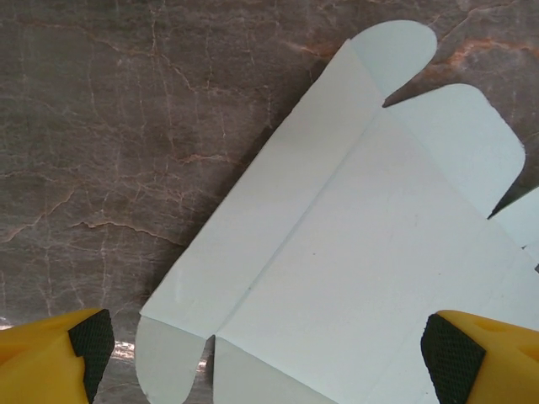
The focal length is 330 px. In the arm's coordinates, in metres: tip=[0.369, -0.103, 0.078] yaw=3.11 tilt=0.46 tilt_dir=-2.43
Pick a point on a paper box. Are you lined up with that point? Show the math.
Paper box: at (354, 231)
Where the gripper would land: (226, 264)
Error right in the picture ≈ 0.066 m
Error up in the picture ≈ 0.008 m
Picture right, in the arm's axes = (cos(yaw), sin(yaw)) = (cos(3.11), sin(3.11)) = (-1.000, 0.032)
Picture up, in the arm's axes = (-sin(yaw), cos(yaw)) = (-0.032, -1.000)
Move = error right · picture right + error up · picture up = 0.066 · (-1.000, 0.032) + 0.008 · (-0.032, -1.000) = (-0.066, -0.006) m
Goal = tip + move = (0.369, -0.103) + (-0.066, -0.006) = (0.303, -0.109) m
Distance to move = √((-0.066)² + (-0.006)²) = 0.066 m
Lined up (within 0.02 m)? 0.066 ≥ 0.02, so no
